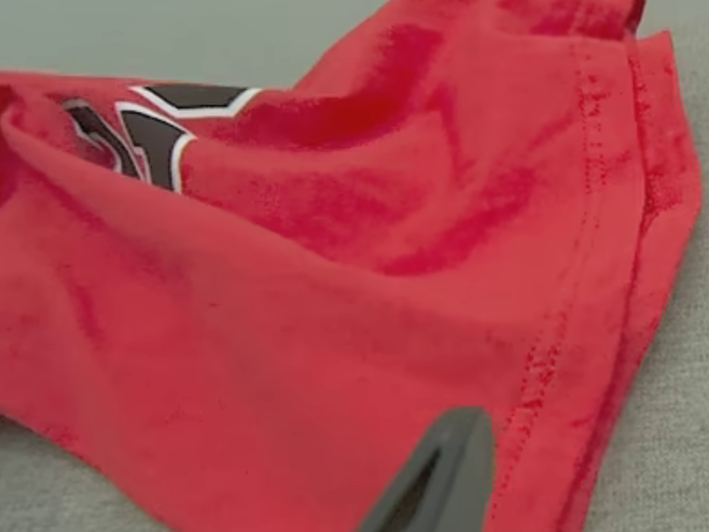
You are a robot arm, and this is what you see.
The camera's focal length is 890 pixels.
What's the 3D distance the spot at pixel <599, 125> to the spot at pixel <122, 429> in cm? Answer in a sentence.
The vector from the spot at pixel <599, 125> to the spot at pixel <122, 429> has a length of 15.4 centimetres.
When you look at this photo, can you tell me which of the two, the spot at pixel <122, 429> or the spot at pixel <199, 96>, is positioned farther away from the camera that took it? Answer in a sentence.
Of the spot at pixel <122, 429> and the spot at pixel <199, 96>, the more distant from the viewpoint is the spot at pixel <199, 96>.
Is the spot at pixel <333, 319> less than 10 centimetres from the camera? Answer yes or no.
No
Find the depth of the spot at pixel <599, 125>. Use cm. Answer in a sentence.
The picture puts the spot at pixel <599, 125> at a depth of 26.8 centimetres.
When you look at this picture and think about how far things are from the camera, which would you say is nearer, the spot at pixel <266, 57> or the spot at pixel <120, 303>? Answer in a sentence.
In this photo, of the spot at pixel <266, 57> and the spot at pixel <120, 303>, the one closer to the camera is the spot at pixel <120, 303>.
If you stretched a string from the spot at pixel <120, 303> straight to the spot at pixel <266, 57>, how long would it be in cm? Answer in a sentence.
Measured point to point, the spot at pixel <120, 303> and the spot at pixel <266, 57> are 57.7 centimetres apart.
